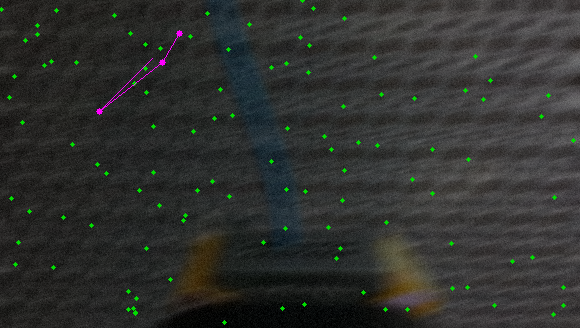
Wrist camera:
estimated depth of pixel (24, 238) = 29.4 cm
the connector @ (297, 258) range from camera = 11.4 cm
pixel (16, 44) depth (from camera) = 27.1 cm
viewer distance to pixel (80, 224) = 29.5 cm
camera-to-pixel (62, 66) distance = 27.3 cm
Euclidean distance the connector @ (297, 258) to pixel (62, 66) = 21.8 cm
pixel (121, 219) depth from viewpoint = 29.4 cm
